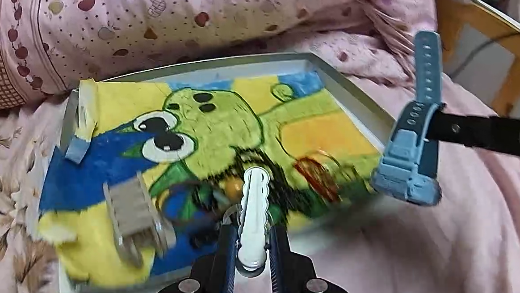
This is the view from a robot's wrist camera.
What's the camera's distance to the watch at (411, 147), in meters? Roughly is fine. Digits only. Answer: 0.13
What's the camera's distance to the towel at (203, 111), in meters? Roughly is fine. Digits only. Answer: 0.32
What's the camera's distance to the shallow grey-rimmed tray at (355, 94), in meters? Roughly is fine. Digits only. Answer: 0.34
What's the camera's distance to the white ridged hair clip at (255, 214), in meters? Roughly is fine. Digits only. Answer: 0.13
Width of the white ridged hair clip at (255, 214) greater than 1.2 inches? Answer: no
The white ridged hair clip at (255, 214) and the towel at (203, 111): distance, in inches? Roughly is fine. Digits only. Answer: 9
